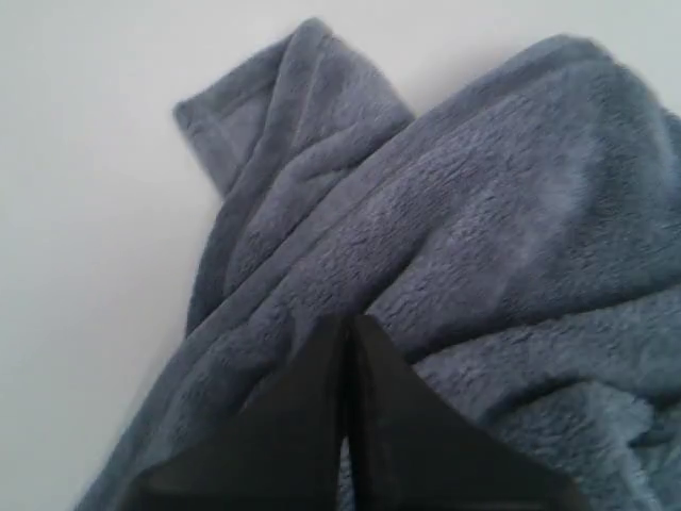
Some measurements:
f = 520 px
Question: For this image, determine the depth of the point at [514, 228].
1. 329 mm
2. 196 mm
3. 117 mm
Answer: 2

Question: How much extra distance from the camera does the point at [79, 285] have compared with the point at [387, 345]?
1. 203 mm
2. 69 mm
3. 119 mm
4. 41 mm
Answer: 1

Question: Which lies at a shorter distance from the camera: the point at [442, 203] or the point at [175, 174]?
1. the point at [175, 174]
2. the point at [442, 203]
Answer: 2

